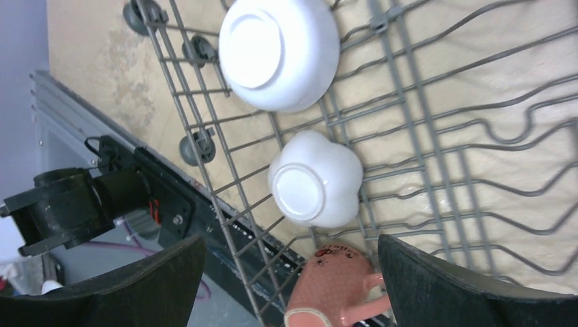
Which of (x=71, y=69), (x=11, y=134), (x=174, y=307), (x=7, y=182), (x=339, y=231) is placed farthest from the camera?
(x=7, y=182)

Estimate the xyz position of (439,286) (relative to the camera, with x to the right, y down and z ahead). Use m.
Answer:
(0.042, 0.035, 0.085)

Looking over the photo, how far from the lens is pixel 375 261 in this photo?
0.977 feet

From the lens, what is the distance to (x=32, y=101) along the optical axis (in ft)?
1.709

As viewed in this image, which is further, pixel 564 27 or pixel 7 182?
pixel 7 182

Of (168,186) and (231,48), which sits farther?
(168,186)

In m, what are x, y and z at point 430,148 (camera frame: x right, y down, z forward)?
(0.114, -0.015, 0.247)

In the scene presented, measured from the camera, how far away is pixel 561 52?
193 mm

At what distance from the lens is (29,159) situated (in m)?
0.568

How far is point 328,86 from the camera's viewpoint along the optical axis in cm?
26.1

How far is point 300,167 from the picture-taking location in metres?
0.257

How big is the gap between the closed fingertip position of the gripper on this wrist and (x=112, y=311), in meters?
0.087

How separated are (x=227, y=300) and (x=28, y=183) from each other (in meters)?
0.499

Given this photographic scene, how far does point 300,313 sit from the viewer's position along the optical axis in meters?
0.238

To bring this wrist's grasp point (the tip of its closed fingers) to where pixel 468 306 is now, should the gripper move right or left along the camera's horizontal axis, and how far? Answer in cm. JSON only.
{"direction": "right", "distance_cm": 4.5}

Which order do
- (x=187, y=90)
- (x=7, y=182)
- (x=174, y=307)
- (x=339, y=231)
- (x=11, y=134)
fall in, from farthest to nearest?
1. (x=7, y=182)
2. (x=11, y=134)
3. (x=339, y=231)
4. (x=187, y=90)
5. (x=174, y=307)

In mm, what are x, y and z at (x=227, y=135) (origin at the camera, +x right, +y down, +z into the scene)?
(-78, -37, 348)

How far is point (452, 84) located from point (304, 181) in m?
0.141

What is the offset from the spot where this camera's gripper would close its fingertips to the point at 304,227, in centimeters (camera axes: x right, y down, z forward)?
(1.4, 3.2, 18.5)

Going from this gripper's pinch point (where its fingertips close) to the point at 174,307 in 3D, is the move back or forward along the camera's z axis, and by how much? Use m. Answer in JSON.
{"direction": "back", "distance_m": 0.040}

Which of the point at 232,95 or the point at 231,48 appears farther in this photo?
the point at 232,95

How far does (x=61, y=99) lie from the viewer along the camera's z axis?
0.489m

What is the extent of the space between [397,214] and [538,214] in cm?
10.5

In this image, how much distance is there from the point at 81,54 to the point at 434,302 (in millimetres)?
549

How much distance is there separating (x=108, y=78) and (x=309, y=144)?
0.342 meters

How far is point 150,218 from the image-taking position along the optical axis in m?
0.454

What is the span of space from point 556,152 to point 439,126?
0.259ft
